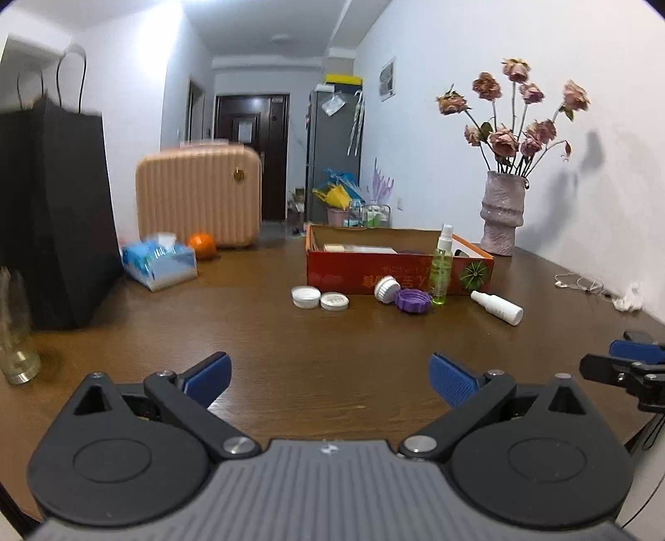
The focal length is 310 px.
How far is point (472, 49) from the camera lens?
1.07m

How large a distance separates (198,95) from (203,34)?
904mm

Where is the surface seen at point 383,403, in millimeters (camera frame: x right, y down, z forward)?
(49, 117, 267)

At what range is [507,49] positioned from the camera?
2.777 feet

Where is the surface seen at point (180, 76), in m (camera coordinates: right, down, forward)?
(-1.611, -2.140, 2.523)

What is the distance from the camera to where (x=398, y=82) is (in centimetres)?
202.0

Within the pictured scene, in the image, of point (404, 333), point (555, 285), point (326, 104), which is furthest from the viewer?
point (326, 104)

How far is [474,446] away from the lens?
0.05 meters

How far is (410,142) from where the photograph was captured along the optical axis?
1929 millimetres

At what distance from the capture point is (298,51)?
3.67 meters

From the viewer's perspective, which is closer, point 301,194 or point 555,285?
point 555,285

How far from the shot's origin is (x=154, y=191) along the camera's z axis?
24.35 inches

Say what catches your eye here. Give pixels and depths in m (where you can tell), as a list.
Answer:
- blue tissue pack [160,262]: 0.474 m
- black paper bag [54,217]
- red cardboard box [399,273]: 0.494 m
- purple lid [412,301]: 0.443 m
- upright green spray bottle [441,271]: 0.458 m
- pink suitcase [200,200]: 0.652 m

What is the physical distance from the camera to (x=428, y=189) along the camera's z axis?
173.7cm

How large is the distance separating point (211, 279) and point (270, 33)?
4.02 metres

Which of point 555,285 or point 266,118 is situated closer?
point 555,285

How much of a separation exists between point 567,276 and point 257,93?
16.275 ft

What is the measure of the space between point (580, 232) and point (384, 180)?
1.95 m
